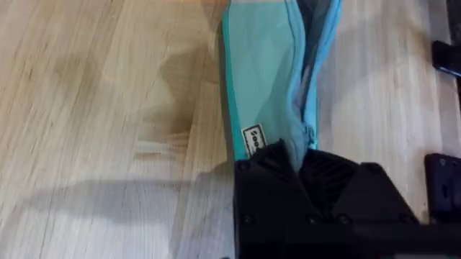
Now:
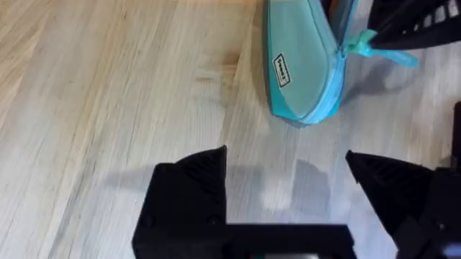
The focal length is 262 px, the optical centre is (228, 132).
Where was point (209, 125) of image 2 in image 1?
[157, 217]
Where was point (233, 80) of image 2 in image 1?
[185, 151]
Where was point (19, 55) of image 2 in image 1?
out of view
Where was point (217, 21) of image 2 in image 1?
[160, 77]
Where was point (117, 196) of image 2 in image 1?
out of view
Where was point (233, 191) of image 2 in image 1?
out of view
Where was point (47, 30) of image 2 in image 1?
out of view
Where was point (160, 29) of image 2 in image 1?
[84, 90]
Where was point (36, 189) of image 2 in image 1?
out of view
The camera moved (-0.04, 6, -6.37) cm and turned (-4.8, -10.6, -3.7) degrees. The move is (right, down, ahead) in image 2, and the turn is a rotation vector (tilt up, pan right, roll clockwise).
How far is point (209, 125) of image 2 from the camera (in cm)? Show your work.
In image 1: (157, 217)
Lens distortion: small
Corrected for the turn = (157, 217) rotated by (4.8, 10.6, 3.7) degrees = (204, 188)
Parallax in y = 188 - 125 = 63 px
Pixels from centre = 188 - 132 = 56 px
Depth = (focal length * move down - pixels from centre * move ahead) / parallax = (262 * 6 - 56 * (-6.37)) / 63 = (1572 - (-356.72)) / 63 = 1928.72 / 63 = 30.6 cm
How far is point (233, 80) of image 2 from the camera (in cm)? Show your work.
In image 1: (185, 151)
Lens distortion: small
Corrected for the turn = (185, 151) rotated by (4.8, 10.6, 3.7) degrees = (233, 128)
Parallax in y = 128 - 80 = 48 px
Pixels from centre = 128 - 132 = -4 px
Depth = (focal length * move down - pixels from centre * move ahead) / parallax = (262 * 6 - (-4) * (-6.37)) / 48 = (1572 - 25.48) / 48 = 1546.52 / 48 = 32.2 cm
